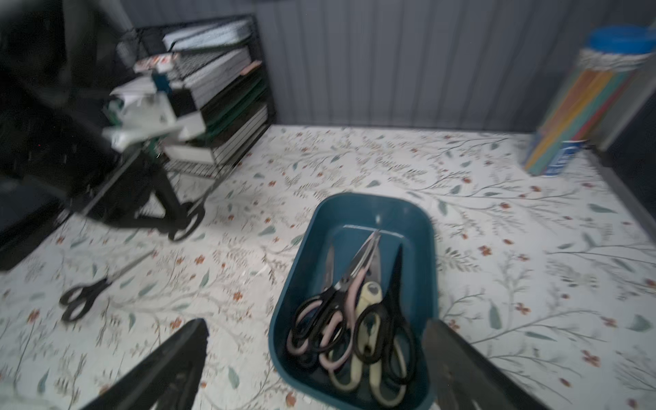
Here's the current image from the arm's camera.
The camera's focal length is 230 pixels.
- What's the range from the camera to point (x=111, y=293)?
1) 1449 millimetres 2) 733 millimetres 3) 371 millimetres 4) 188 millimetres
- 3
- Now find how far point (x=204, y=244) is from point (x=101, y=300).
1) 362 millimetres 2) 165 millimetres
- 2
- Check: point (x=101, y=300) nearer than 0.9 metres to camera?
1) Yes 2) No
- 1
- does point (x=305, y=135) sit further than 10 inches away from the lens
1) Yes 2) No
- 1
